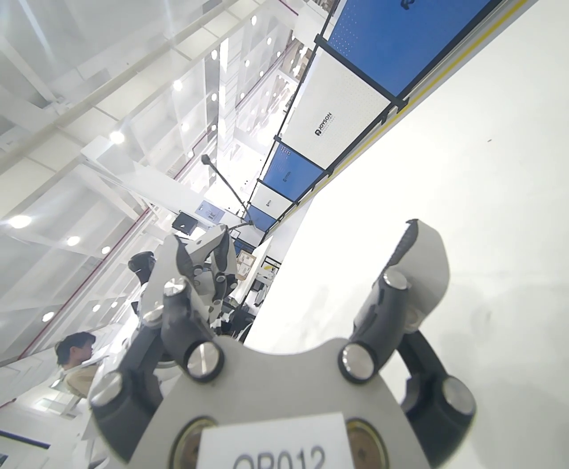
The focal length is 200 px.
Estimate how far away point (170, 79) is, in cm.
354.4
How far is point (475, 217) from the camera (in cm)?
17.3
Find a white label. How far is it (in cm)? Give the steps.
Position in the image: (314, 442)
Edges: (200, 441), (347, 441)
Size in pixels = 347 - 200 = 147 px
Physical size ~ 3.3 cm
Distance = focal length * physical size / size in pixels = 200 * 3.3 / 147 = 4.5 cm
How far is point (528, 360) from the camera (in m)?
0.107
